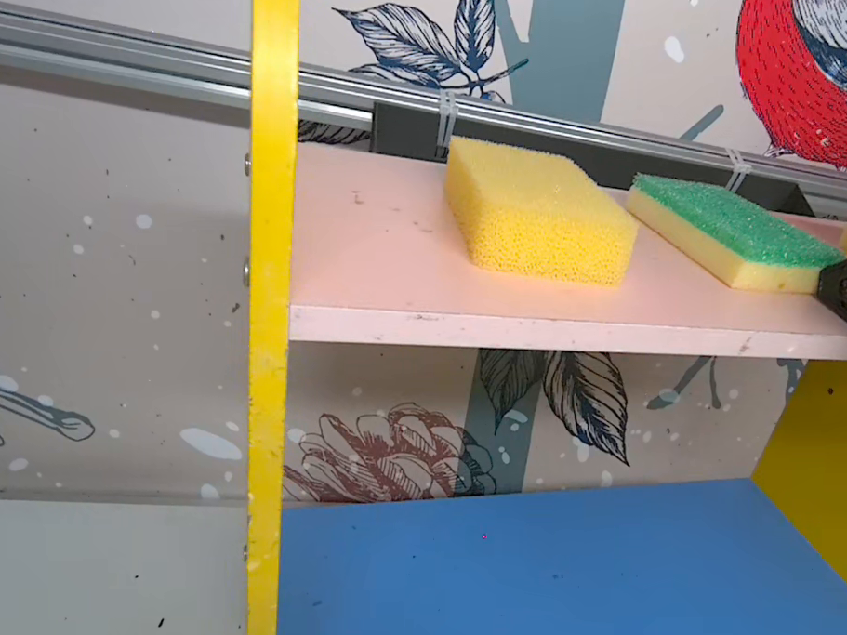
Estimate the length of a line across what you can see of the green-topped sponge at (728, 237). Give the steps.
True size ≈ 12.1 cm
Edge pixels: (632, 187), (815, 284)
Size in the image = √((815 − 632)² + (284 − 187)²) = 207 px
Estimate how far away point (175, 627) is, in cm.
55.7
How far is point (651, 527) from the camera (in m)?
0.571
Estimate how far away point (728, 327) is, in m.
0.270
